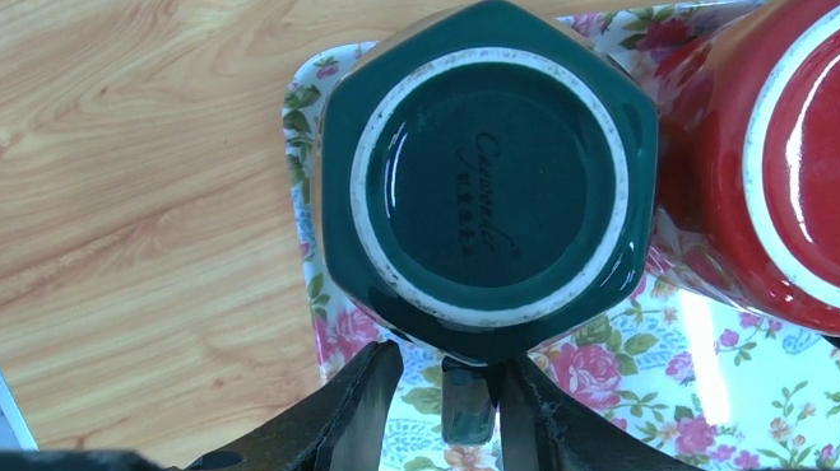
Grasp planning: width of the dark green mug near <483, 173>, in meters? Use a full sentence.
In reality, the dark green mug near <483, 173> is 0.067 meters wide.
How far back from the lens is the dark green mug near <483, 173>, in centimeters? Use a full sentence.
In this image, the depth of the dark green mug near <483, 173> is roughly 10.6 centimeters.
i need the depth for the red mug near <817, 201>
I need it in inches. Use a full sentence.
Relative to the camera, the red mug near <817, 201> sits at a depth of 4.5 inches.
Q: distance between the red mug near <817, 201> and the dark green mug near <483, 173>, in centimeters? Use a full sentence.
A string stretched from the red mug near <817, 201> to the dark green mug near <483, 173> would measure 7.1 centimeters.
